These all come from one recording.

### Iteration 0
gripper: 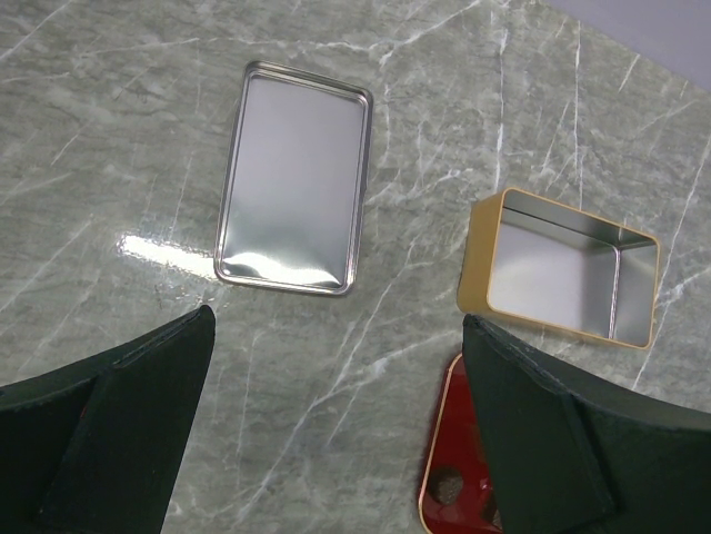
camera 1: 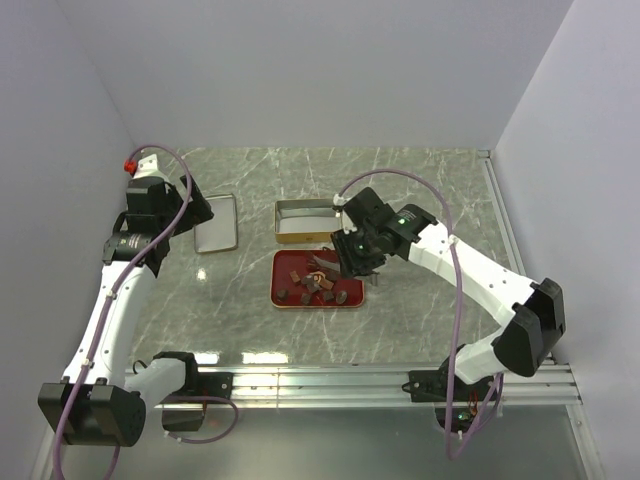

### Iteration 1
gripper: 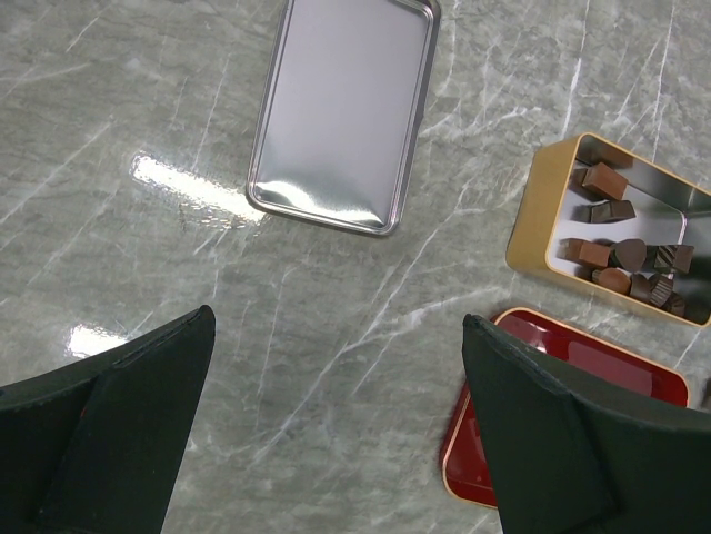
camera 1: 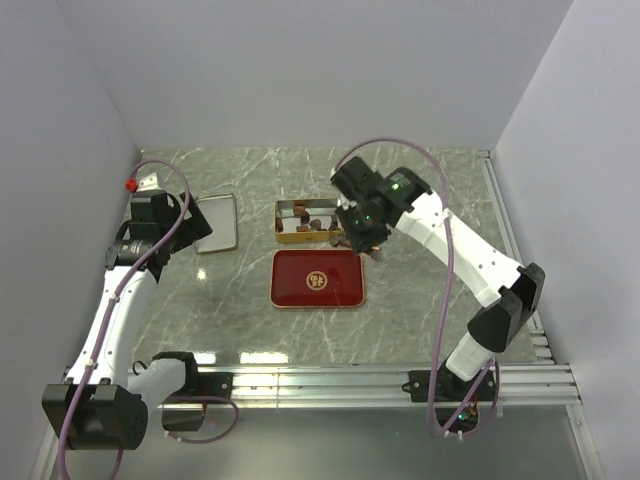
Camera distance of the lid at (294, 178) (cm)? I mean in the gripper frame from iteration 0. 38.4 cm
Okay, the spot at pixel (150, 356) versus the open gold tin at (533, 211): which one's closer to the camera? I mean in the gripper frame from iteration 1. The spot at pixel (150, 356)
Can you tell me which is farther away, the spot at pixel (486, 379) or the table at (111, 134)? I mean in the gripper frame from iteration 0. The table at (111, 134)
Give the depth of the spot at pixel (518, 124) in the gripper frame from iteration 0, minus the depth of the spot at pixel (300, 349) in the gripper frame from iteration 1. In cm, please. 13.0 cm
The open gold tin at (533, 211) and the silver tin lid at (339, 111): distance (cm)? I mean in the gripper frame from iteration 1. 17.8 cm
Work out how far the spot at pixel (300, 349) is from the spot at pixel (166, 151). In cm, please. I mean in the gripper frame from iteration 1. 17.2 cm
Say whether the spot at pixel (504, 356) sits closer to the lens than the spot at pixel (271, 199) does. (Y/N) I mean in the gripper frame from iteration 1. Y
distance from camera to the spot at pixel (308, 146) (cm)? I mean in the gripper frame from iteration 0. 39.1 cm
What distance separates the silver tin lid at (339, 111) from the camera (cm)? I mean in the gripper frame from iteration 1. 33.2 cm
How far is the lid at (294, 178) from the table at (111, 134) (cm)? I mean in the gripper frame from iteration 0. 15.0 cm
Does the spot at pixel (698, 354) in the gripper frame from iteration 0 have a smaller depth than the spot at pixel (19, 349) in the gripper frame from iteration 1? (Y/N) N
